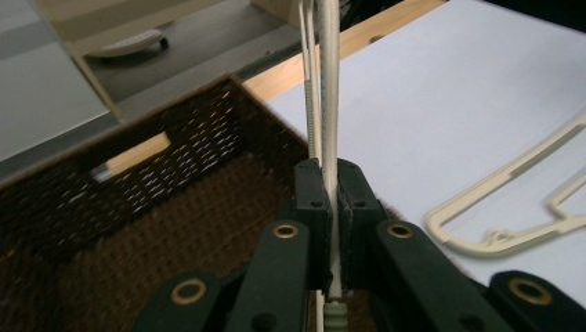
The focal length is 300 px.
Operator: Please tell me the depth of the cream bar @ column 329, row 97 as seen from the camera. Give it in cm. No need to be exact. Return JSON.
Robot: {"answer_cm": 8}
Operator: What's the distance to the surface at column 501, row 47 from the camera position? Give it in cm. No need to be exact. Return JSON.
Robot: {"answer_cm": 54}
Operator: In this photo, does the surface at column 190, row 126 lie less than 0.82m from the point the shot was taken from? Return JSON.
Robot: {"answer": true}
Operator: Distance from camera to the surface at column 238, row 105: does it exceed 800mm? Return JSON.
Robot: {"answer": false}
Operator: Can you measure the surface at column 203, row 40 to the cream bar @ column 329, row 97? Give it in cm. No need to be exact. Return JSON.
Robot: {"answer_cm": 194}
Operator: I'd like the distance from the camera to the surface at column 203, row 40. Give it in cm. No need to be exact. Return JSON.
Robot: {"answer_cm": 179}
